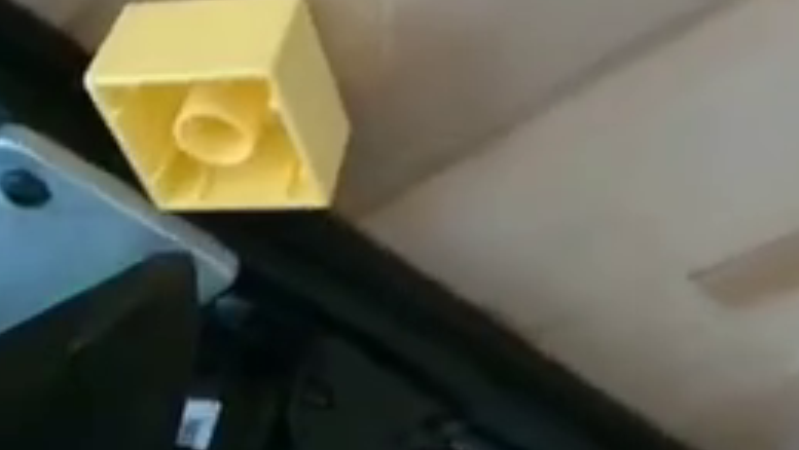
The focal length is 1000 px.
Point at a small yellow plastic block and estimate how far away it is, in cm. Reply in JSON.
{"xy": [223, 103], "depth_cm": 15.8}
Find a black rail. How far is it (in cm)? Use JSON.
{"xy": [470, 368], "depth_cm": 21.4}
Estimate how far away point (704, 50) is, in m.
0.163
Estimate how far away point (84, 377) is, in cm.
8.0
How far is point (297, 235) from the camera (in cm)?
19.7
